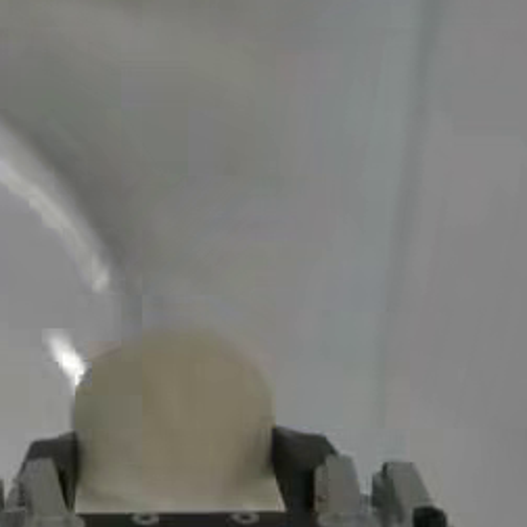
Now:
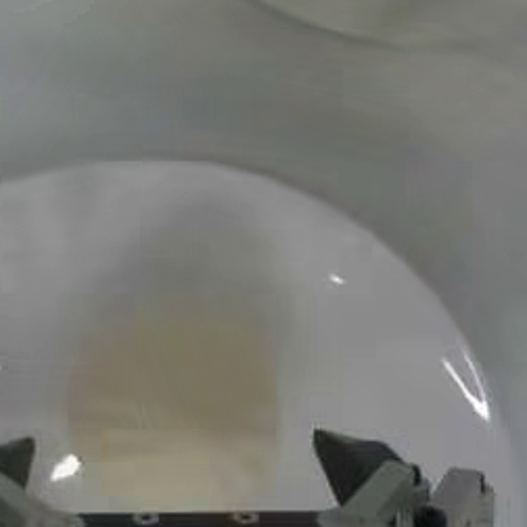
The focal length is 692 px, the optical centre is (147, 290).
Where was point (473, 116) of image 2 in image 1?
[117, 52]
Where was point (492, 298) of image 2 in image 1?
[129, 199]
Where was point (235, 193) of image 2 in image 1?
out of view
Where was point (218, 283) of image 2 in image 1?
out of view
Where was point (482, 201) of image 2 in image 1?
[122, 121]
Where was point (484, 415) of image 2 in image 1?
[99, 281]
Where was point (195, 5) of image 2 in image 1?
out of view
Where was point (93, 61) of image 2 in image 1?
out of view
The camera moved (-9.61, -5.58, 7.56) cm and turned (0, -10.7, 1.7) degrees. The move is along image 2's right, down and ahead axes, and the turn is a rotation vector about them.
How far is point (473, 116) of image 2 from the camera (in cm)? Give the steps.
Match in image 1: (117, 52)
Lens distortion: small
Corrected for the turn = (117, 52) rotated by (0, 10.7, -1.7) degrees = (240, 49)
Shift in x = 240 − 473 = -233 px
Pixels from centre = 240 − 147 = 93 px
Depth = (focal length × move right − pixels from centre × move ahead) ÷ shift = (692 × (-9.61) − 93 × 7.56) ÷ (-233) = (-6650.12 − 703.08) ÷ (-233) = -7353.2 ÷ (-233) = 31.6 cm
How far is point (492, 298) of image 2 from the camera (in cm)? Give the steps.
Match in image 1: (129, 199)
Lens distortion: small
Corrected for the turn = (129, 199) rotated by (0, 10.7, -1.7) degrees = (256, 197)
Shift in x = 256 − 492 = -236 px
Pixels from centre = 256 − 147 = 109 px
Depth = (focal length × move right − pixels from centre × move ahead) ÷ shift = (692 × (-9.61) − 109 × 7.56) ÷ (-236) = (-6650.12 − 824.04) ÷ (-236) = -7474.16 ÷ (-236) = 31.7 cm
